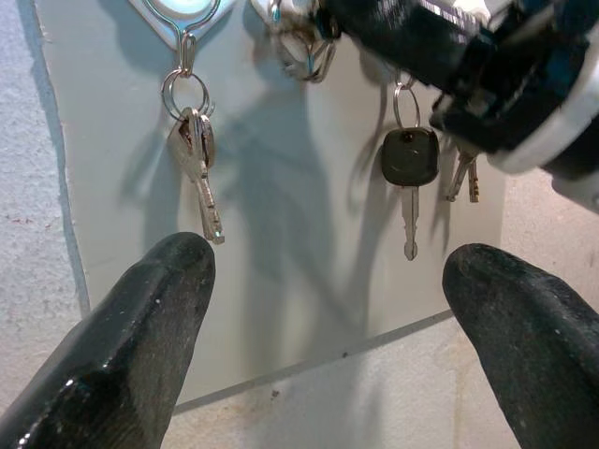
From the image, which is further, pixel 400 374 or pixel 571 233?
pixel 571 233

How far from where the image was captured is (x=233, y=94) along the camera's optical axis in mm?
181

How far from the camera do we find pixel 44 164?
15.3 cm

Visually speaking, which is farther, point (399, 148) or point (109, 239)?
point (399, 148)

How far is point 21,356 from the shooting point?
0.539ft

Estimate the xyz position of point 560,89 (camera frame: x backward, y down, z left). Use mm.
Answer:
(-115, -41, -78)

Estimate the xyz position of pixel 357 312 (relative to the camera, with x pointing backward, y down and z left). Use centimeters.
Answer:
(-25.7, 6.1, -3.6)

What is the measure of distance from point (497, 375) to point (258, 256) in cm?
14.5

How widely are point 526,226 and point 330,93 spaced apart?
0.242m

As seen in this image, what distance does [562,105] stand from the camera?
117 millimetres

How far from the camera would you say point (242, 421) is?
0.759 feet

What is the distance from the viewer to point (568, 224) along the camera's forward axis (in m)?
0.384

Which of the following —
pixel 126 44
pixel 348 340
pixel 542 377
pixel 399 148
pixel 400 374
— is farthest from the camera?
pixel 400 374

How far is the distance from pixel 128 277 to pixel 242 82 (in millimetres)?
134

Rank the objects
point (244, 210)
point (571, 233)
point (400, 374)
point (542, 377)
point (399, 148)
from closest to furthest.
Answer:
point (542, 377), point (244, 210), point (399, 148), point (400, 374), point (571, 233)

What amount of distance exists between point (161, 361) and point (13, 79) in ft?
0.448

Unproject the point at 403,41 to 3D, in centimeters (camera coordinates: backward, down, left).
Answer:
(-13.3, -6.4, -3.5)

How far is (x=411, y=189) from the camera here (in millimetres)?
230

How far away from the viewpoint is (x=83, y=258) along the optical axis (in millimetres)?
167

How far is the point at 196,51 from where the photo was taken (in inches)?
6.62

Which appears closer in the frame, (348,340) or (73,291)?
(73,291)

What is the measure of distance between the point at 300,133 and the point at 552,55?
11.9cm

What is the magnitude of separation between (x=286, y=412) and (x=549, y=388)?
21.3 centimetres
